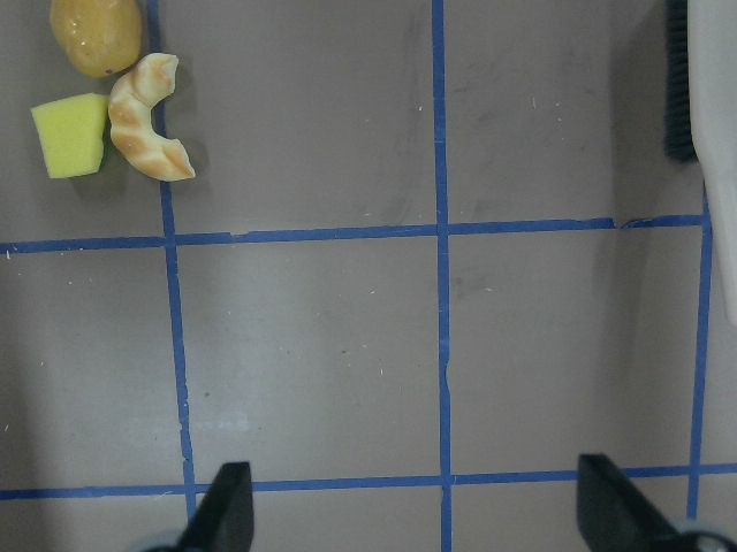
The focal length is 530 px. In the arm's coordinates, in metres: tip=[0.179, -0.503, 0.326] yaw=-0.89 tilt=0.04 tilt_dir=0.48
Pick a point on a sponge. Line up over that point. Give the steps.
Sponge: pixel (70, 123)
Going straight down, the gripper lands at: (384, 316)
Gap right in the picture: about -0.257 m
Gap up in the picture: about 0.172 m
Picture right, in the arm's axes = (cos(yaw), sin(yaw)) = (cos(-0.89), sin(-0.89)) = (0.629, -0.777)
Picture up, in the arm's axes = (-sin(yaw), cos(yaw)) = (0.777, 0.629)
Move = gap right * picture right + gap up * picture up = -0.257 * (0.629, -0.777) + 0.172 * (0.777, 0.629) = (-0.028, 0.308) m
New position = tip + move = (0.179, -0.503) + (-0.028, 0.308) = (0.151, -0.195) m
Distance to move = sqrt((-0.028)^2 + 0.308^2) = 0.309 m
Lined up before moving (within 0.02 m)? 0.309 >= 0.02, so no
